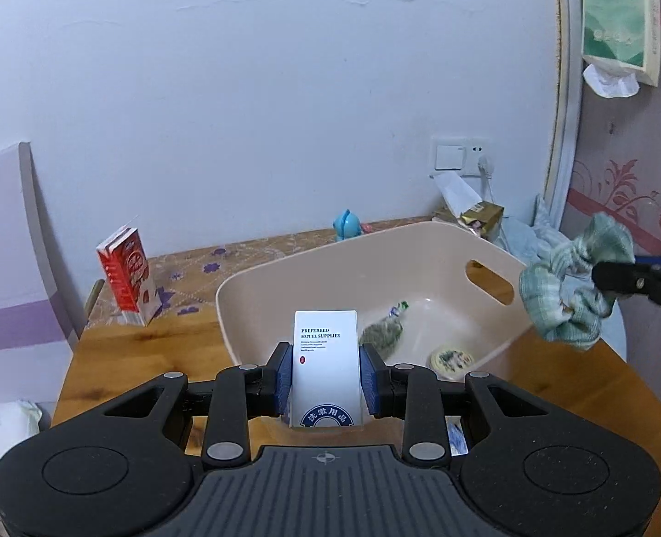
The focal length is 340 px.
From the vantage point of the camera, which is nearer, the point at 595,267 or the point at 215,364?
the point at 595,267

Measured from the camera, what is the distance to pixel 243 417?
74mm

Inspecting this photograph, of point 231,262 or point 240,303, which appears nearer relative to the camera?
point 240,303

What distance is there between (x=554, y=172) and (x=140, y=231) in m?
1.01

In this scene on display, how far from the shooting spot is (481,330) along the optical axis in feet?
1.32

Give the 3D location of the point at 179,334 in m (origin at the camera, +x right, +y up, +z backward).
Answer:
(-0.207, -0.091, -0.431)

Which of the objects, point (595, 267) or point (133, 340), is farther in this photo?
point (133, 340)

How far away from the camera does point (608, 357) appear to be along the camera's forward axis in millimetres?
352

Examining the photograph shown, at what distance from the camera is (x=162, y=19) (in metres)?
0.41

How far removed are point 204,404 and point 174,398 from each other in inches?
0.54

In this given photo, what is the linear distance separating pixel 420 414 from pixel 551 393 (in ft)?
1.18

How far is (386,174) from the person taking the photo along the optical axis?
2.202 ft

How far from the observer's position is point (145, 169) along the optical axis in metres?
0.54

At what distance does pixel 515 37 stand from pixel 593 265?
703 mm

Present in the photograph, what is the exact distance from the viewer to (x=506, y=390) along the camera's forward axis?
0.278ft

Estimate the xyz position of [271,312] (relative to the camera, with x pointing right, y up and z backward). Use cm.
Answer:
(-6.4, -4.8, -37.2)

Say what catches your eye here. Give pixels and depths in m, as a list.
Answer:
- beige plastic bin [281, 281]: 0.362 m
- wooden table [144, 349]: 0.404 m
- torn tissue box [478, 214]: 0.581 m
- greenish packet [382, 334]: 0.384 m
- round tin [450, 360]: 0.344 m
- red carton [126, 276]: 0.400 m

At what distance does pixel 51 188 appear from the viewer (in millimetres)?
485
